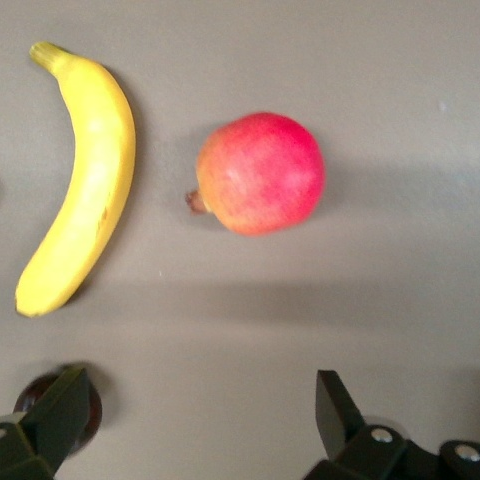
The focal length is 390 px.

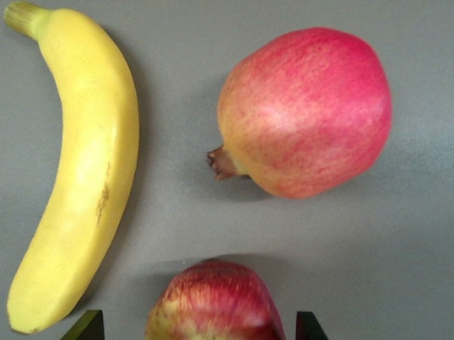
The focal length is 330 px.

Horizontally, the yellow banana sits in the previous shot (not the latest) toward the left.
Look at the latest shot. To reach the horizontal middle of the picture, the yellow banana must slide right.
